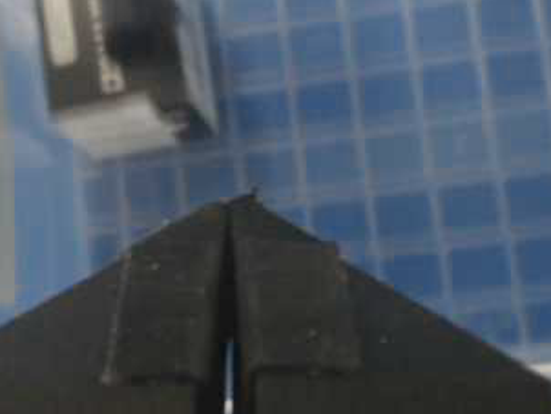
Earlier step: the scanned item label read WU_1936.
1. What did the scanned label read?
The scanned label read WU_1936.
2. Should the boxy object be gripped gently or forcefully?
Gently
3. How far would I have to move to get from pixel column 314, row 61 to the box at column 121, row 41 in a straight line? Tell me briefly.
It comes to 0.077 m.
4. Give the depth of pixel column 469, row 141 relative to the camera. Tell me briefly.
Approximately 0.415 m.
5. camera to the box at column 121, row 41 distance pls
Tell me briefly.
Close to 0.383 m.
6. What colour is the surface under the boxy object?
Blue
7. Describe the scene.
Dark gripper fingers with taped-looking pads meet in a point at the bottom of the view. Beyond them is a blue surface with a pale grid, and a blurry black and white boxy object sits at the upper left.
